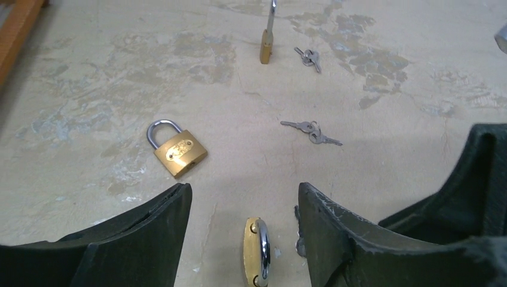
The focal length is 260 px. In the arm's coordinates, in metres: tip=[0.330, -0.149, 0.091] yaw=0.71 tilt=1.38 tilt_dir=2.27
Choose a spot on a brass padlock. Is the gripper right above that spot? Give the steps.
Brass padlock: at (182, 152)
Where the gripper would land: (238, 224)
Offset right in the image ≈ -0.054 m
Offset up in the image ≈ 0.058 m
Image right, in the arm's axes = (cos(yaw), sin(yaw)) = (cos(0.71), sin(0.71)) = (0.758, 0.652)
Image up, in the arm's axes = (-sin(yaw), cos(yaw)) = (-0.652, 0.758)
Move = offset right · image right + offset up · image up = -0.054 · (0.758, 0.652) + 0.058 · (-0.652, 0.758) = (-0.079, 0.009) m
Target = tip + move = (0.330, -0.149) + (-0.079, 0.009) = (0.251, -0.140) m
Length of the move = √((-0.079)² + 0.009²) = 0.080 m
Lined up (within 0.02 m)? 0.080 ≥ 0.02, so no
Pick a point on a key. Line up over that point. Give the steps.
Key: at (303, 125)
Where the gripper would land: (238, 224)
Offset right in the image ≈ 0.061 m
Offset up in the image ≈ 0.100 m
Image right, in the arm's axes = (cos(yaw), sin(yaw)) = (cos(0.71), sin(0.71)) = (0.758, 0.652)
Image up, in the arm's axes = (-sin(yaw), cos(yaw)) = (-0.652, 0.758)
Move = offset right · image right + offset up · image up = 0.061 · (0.758, 0.652) + 0.100 · (-0.652, 0.758) = (-0.019, 0.116) m
Target = tip + move = (0.330, -0.149) + (-0.019, 0.116) = (0.311, -0.033) m
Length of the move = √((-0.019)² + 0.116²) = 0.118 m
Lined up to begin with (within 0.02 m)? 0.118 ≥ 0.02, so no
